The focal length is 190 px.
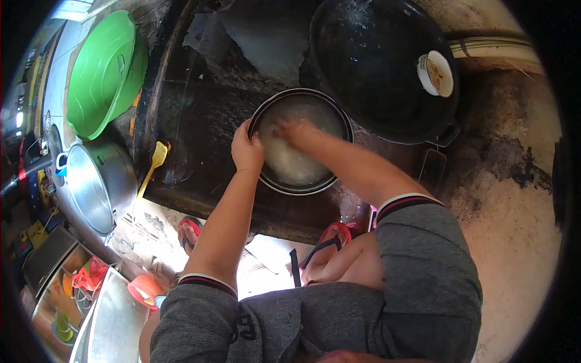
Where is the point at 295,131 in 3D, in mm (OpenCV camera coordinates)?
(28, -122, 410)

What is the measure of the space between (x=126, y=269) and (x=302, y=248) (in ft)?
3.381

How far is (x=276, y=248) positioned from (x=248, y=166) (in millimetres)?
309

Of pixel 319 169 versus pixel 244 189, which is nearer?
pixel 244 189

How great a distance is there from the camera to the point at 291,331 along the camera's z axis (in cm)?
14.8

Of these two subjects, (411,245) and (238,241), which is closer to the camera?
(411,245)

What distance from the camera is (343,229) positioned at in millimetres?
538

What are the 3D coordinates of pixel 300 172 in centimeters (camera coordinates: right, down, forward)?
(4.2, -3.2, 45.8)

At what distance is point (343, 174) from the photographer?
1.004 feet

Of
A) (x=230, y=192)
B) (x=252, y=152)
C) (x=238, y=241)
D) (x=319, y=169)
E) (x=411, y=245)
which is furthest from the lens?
(x=319, y=169)

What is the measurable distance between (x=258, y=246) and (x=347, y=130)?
415 mm

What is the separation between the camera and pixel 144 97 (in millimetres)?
411

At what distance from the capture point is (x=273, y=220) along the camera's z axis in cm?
59.6

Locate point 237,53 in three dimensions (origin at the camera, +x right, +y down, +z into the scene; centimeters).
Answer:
(-13.2, -37.9, 42.4)

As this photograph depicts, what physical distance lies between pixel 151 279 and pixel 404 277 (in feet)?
3.399

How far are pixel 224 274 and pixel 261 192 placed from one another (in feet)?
1.196

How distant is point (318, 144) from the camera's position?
35.1 cm

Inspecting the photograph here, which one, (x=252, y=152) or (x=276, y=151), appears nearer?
(x=252, y=152)

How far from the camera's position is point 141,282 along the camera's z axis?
0.646 m

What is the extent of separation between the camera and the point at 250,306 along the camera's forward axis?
0.649 feet

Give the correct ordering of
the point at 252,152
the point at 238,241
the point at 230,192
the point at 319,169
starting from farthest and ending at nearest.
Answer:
the point at 319,169 > the point at 252,152 > the point at 230,192 > the point at 238,241

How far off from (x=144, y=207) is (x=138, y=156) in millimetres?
181

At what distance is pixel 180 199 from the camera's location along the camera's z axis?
21.82 inches
